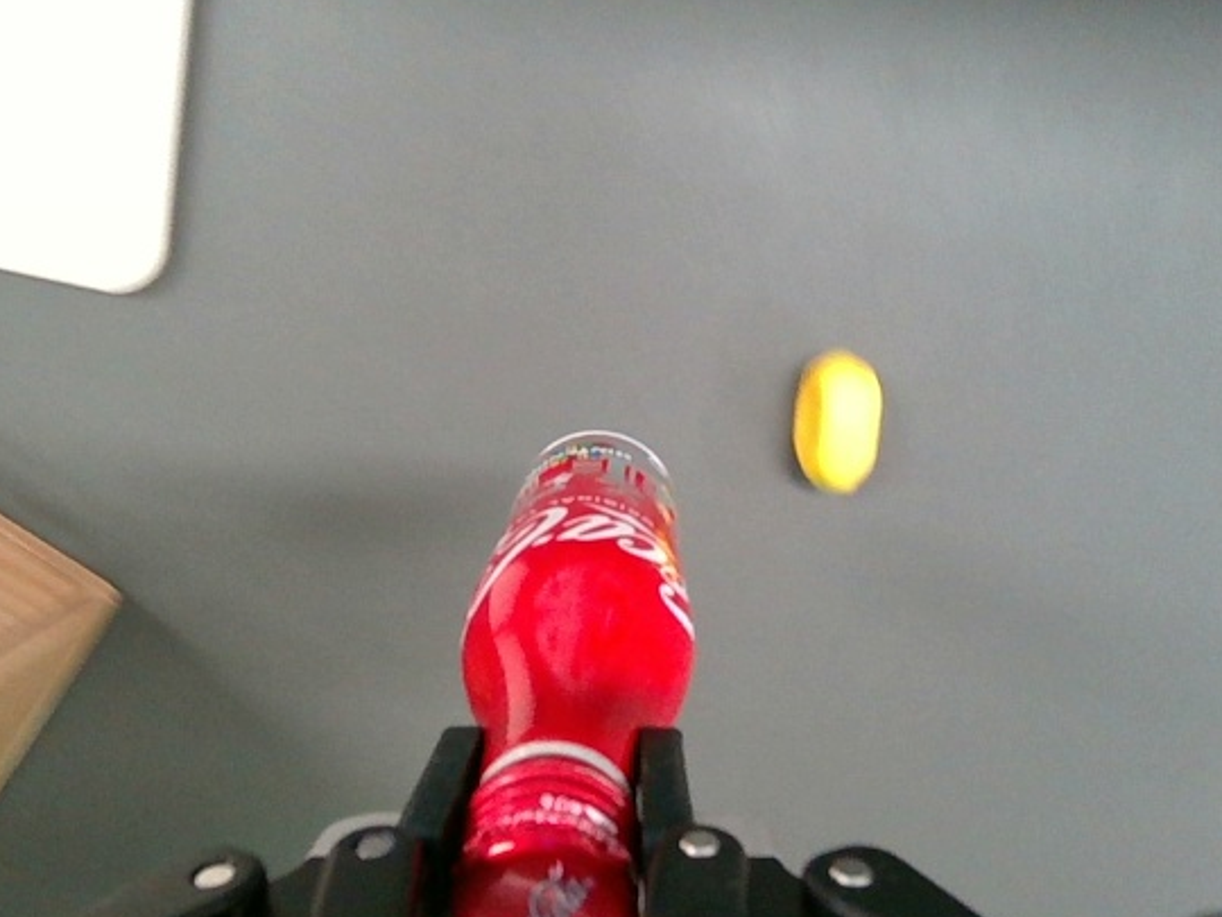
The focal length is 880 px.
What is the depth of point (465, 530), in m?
0.577
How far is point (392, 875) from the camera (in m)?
0.103
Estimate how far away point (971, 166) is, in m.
0.532
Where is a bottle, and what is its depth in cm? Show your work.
Pixel: (580, 626)
Endpoints: (470, 704), (676, 713)
Span in pixels = sqrt((676 - 470)^2 + (713 - 704)^2) = 206 px
Real span: about 3.7 cm
Depth = focal length * real span / span in pixels = 880 * 3.7 / 206 = 15.8 cm
